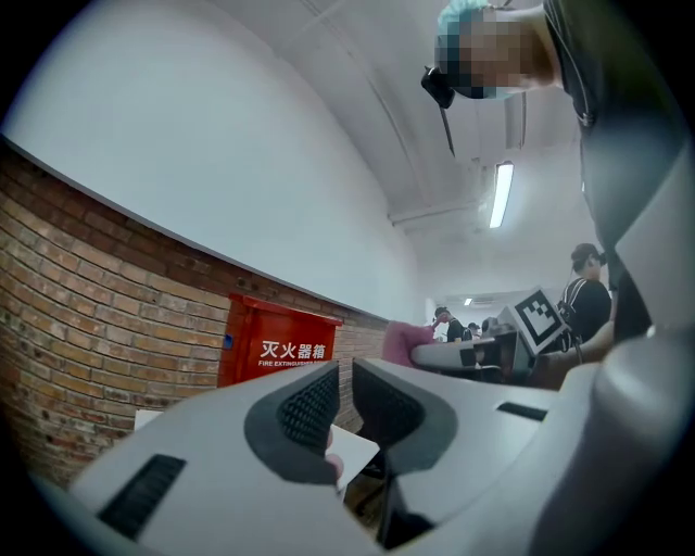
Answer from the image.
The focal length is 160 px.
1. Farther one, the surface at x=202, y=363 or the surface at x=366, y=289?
the surface at x=366, y=289
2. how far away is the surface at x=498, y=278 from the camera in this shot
274.1 centimetres
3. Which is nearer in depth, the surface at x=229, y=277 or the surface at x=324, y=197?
the surface at x=229, y=277
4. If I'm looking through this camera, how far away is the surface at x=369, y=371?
9.0 centimetres
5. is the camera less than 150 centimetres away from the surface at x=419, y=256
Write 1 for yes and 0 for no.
0
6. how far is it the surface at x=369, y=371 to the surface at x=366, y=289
142.6 centimetres
